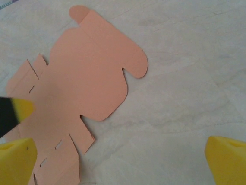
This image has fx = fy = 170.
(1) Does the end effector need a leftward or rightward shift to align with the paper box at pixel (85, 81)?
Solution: Left
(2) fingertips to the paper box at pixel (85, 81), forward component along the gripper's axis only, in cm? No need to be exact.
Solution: Approximately 20 centimeters
